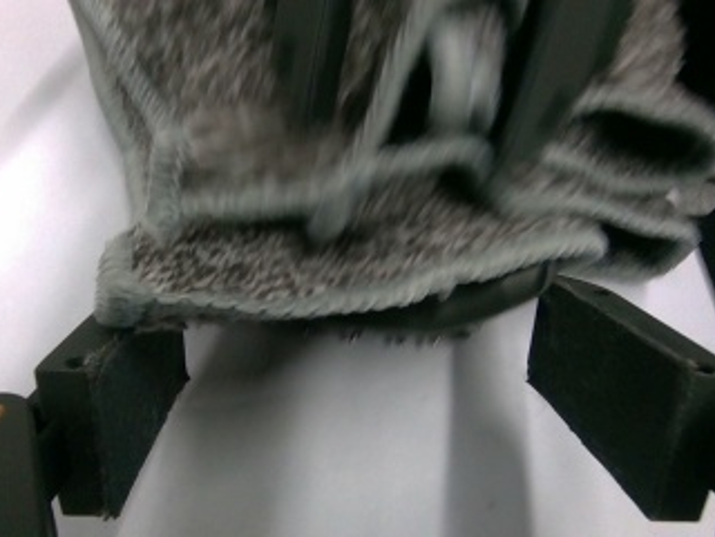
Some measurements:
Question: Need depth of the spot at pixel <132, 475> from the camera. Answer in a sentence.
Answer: As far as I can tell, the spot at pixel <132, 475> is 7.1 centimeters from the camera.

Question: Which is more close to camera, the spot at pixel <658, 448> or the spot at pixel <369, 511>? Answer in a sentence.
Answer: Of the spot at pixel <658, 448> and the spot at pixel <369, 511>, nearest the camera position is the spot at pixel <658, 448>.

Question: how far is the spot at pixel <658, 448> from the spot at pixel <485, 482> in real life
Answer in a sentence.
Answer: A string stretched from the spot at pixel <485, 482> to the spot at pixel <658, 448> would measure 4.4 centimeters.

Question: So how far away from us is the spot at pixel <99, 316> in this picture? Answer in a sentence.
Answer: As far as I can tell, the spot at pixel <99, 316> is 7.0 centimeters from the camera.

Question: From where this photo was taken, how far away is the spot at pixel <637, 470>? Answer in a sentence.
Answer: The camera sees the spot at pixel <637, 470> at a depth of 7.3 centimeters.

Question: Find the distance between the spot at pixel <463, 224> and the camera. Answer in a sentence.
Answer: The z-distance from the camera to the spot at pixel <463, 224> is 9.2 centimeters.

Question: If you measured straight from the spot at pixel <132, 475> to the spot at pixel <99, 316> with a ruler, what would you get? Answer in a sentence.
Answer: Taking depth into account, the spot at pixel <132, 475> and the spot at pixel <99, 316> are 2.5 centimeters apart.

